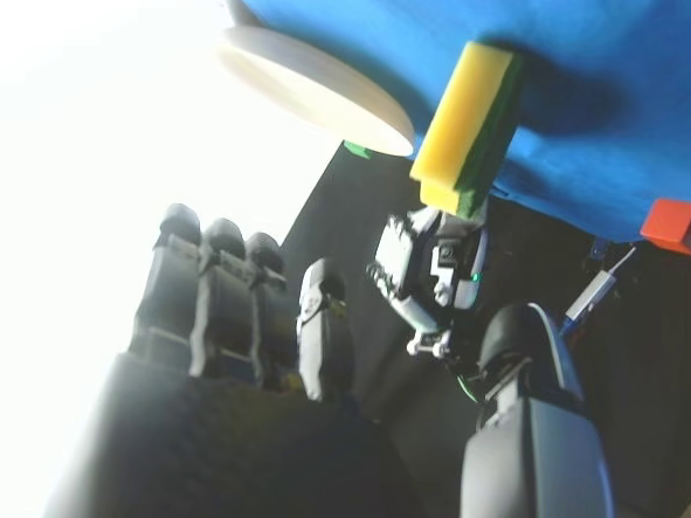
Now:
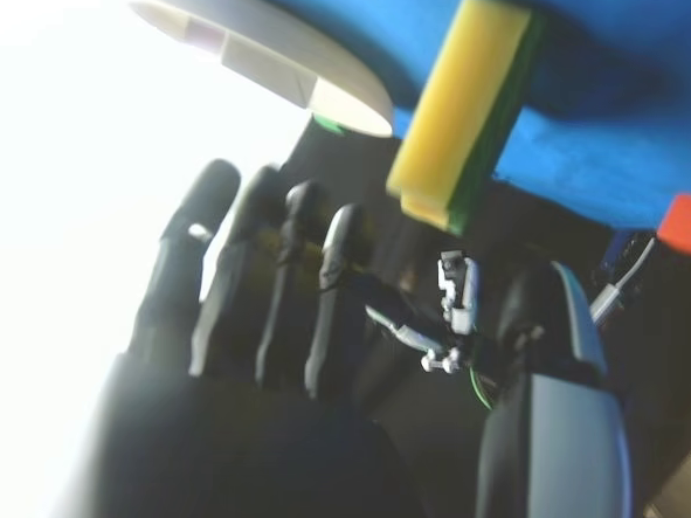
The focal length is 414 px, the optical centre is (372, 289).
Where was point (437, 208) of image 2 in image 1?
[447, 189]
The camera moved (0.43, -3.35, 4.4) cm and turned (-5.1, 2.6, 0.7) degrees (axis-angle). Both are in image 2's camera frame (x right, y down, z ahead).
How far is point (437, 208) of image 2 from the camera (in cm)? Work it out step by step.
In image 1: (447, 189)
Lens distortion: small
With the camera's turn undone = (447, 189) rotated by (5.1, -2.6, -0.7) degrees = (428, 149)
Disparity in y = 149 − 208 = -59 px
Pixels from centre = 149 − 289 = -140 px
Depth = (focal length × move down − pixels from centre × move ahead) ÷ disparity = (414 × (-3.35) − (-140) × 4.4) ÷ (-59) = (-1386.9 − (-616)) ÷ (-59) = -770.9 ÷ (-59) = 13.1 cm
